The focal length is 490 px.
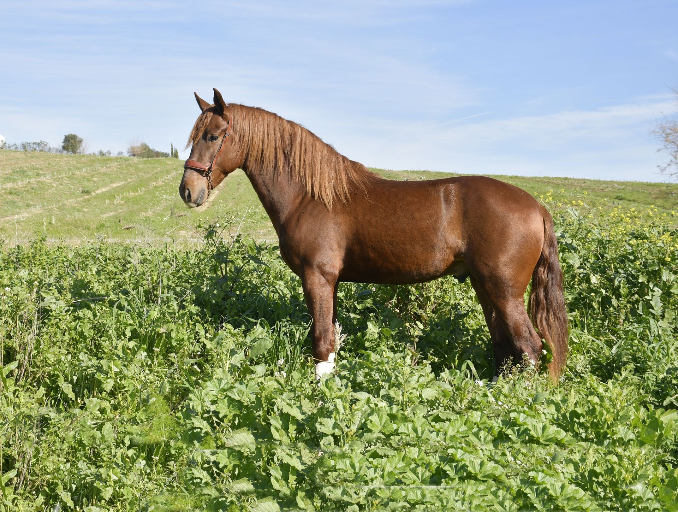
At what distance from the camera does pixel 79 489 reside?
277cm

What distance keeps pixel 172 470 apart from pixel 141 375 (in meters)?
0.85

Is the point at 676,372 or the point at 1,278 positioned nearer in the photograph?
the point at 676,372

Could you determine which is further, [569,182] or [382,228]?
[569,182]

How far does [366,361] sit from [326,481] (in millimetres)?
1307

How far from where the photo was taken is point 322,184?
426cm

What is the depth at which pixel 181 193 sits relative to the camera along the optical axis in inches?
169

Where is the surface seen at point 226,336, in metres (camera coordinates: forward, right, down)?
(3.79, -0.86, 0.62)

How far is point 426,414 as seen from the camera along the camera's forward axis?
2730mm

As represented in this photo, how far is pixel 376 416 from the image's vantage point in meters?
2.31

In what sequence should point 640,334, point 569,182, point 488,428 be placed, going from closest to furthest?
point 488,428, point 640,334, point 569,182

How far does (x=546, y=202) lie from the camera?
20.9 ft

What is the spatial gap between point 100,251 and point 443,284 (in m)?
4.35

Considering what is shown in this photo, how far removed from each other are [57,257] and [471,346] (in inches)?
197

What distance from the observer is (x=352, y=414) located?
7.55 ft

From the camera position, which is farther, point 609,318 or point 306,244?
point 609,318

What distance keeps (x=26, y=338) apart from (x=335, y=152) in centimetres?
297

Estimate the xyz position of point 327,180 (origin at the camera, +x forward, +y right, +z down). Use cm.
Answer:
(428, -10, -65)

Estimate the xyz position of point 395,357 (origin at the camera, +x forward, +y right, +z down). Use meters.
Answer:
(3.18, 0.36, 0.65)

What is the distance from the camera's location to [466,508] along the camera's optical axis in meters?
1.91

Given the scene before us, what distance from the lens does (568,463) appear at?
236 centimetres

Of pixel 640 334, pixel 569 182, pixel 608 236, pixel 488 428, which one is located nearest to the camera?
pixel 488 428

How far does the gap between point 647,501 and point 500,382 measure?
3.95ft
